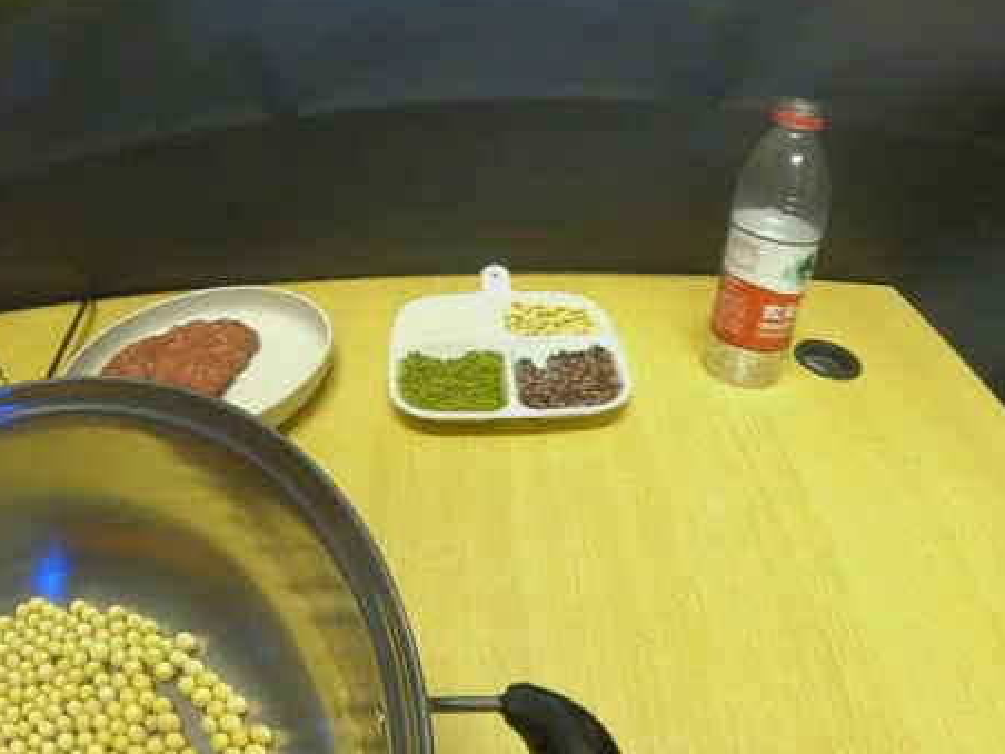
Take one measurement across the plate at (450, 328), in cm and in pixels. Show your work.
Actual span ≈ 16.2 cm
Edges: (390, 349), (619, 339)
Span in the image = √((619 - 390)² + (349 - 339)²) = 229 px
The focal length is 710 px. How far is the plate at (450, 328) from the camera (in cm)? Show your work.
Distance from the camera = focal length · actual span / span in the image = 710 · 16.2 / 229 = 50.2 cm
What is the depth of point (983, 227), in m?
0.515
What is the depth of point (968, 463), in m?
0.398
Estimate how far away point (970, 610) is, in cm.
31.1
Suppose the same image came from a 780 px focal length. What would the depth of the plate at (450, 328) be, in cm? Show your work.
Distance from the camera = focal length · actual span / span in the image = 780 · 16.2 / 229 = 55.2 cm
